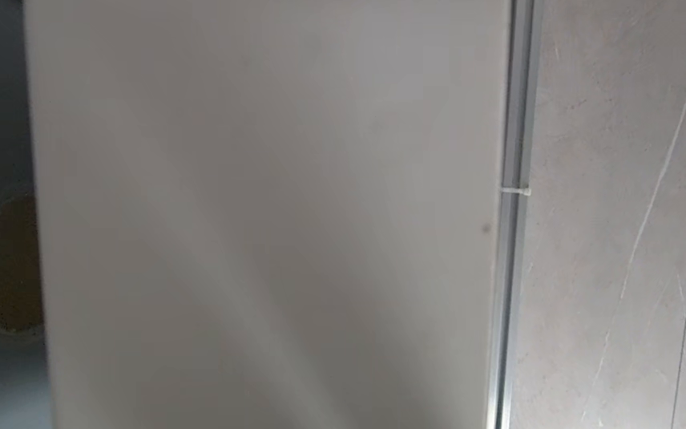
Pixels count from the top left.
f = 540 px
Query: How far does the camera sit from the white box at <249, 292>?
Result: Maybe 7.0 cm.
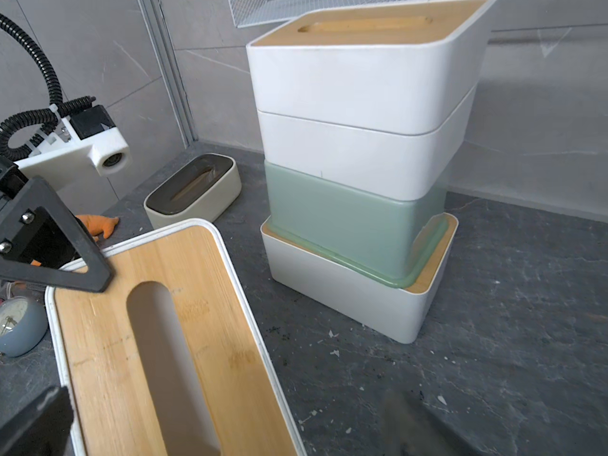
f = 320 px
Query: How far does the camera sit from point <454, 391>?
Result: Maybe 38.6 cm.
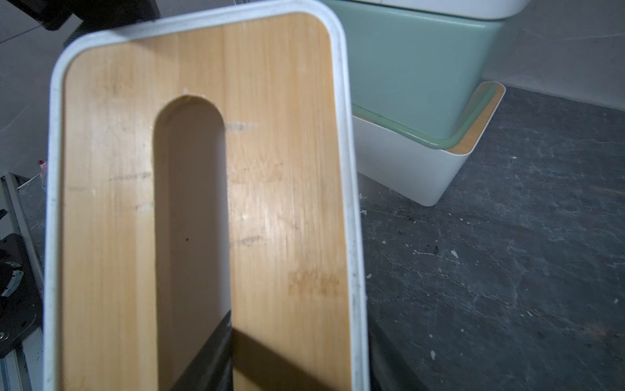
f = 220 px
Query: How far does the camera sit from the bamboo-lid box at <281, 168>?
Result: Maybe 8.0 cm.
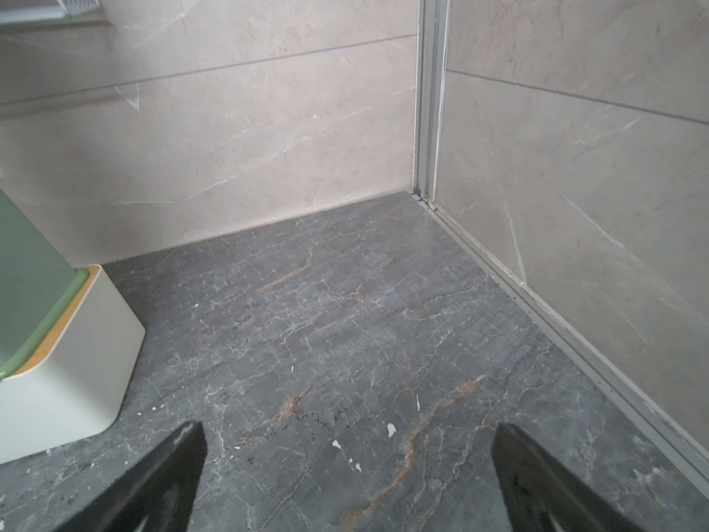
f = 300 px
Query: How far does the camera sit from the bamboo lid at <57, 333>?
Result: Maybe 23.6 cm.
